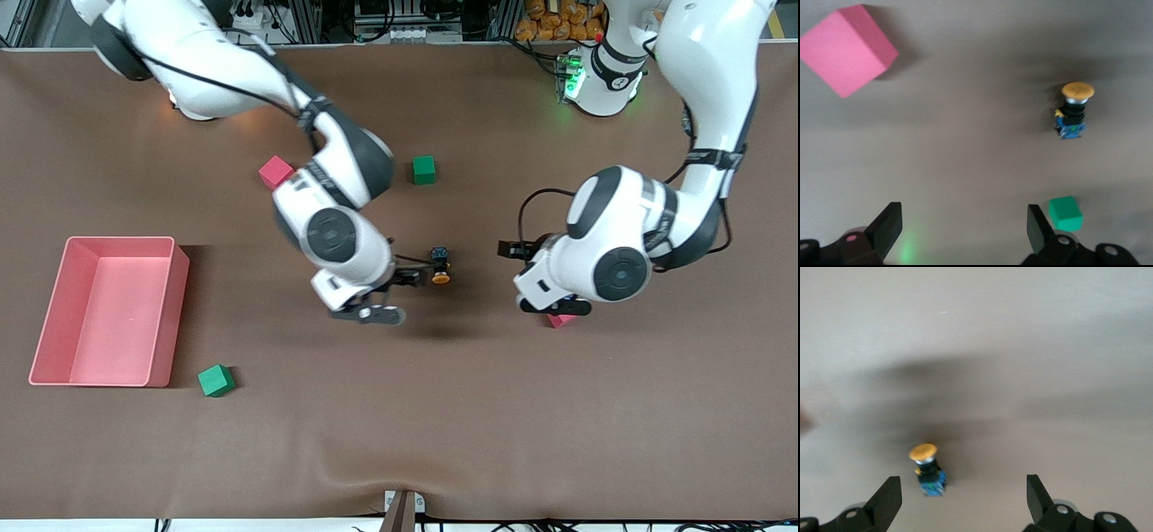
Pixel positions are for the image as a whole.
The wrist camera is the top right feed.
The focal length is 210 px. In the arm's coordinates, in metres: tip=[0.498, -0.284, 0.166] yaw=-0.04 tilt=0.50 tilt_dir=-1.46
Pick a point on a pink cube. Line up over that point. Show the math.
Pink cube: pixel (847, 49)
Spot straight below the gripper: (959, 111)
Offset right in the image ≈ -0.097 m
Offset up in the image ≈ 0.102 m
Image right, in the arm's axes = (cos(yaw), sin(yaw)) = (cos(-0.04), sin(-0.04)) = (0.999, -0.040)
Image up, in the arm's axes = (-sin(yaw), cos(yaw)) = (0.040, 0.999)
Move = offset right × image right + offset up × image up = -0.097 × (0.999, -0.040) + 0.102 × (0.040, 0.999) = (-0.093, 0.106) m
Goal = tip + move = (0.498, -0.284) + (-0.093, 0.106) = (0.405, -0.178) m
Length of the move = √((-0.093)² + 0.106²) = 0.141 m
Lined up before the move (within 0.02 m)? 0.141 ≥ 0.02, so no
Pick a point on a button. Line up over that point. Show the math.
Button: pixel (1074, 110)
Spot straight below the gripper: (959, 111)
Offset right in the image ≈ 0.158 m
Offset up in the image ≈ 0.005 m
Image right, in the arm's axes = (cos(yaw), sin(yaw)) = (cos(-0.04), sin(-0.04)) = (0.999, -0.040)
Image up, in the arm's axes = (-sin(yaw), cos(yaw)) = (0.040, 0.999)
Move = offset right × image right + offset up × image up = 0.158 × (0.999, -0.040) + 0.005 × (0.040, 0.999) = (0.158, -0.001) m
Goal = tip + move = (0.498, -0.284) + (0.158, -0.001) = (0.656, -0.285) m
Length of the move = √(0.158² + (-0.001)²) = 0.158 m
Lined up before the move (within 0.02 m)? 0.158 ≥ 0.02, so no
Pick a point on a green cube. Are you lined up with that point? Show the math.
Green cube: pixel (1066, 213)
Spot straight below the gripper: (959, 111)
Offset right in the image ≈ 0.195 m
Offset up in the image ≈ -0.225 m
Image right, in the arm's axes = (cos(yaw), sin(yaw)) = (cos(-0.04), sin(-0.04)) = (0.999, -0.040)
Image up, in the arm's axes = (-sin(yaw), cos(yaw)) = (0.040, 0.999)
Move = offset right × image right + offset up × image up = 0.195 × (0.999, -0.040) + (-0.225) × (0.040, 0.999) = (0.186, -0.233) m
Goal = tip + move = (0.498, -0.284) + (0.186, -0.233) = (0.684, -0.517) m
Length of the move = √(0.186² + (-0.233)²) = 0.298 m
Lined up (within 0.02 m)? 0.298 ≥ 0.02, so no
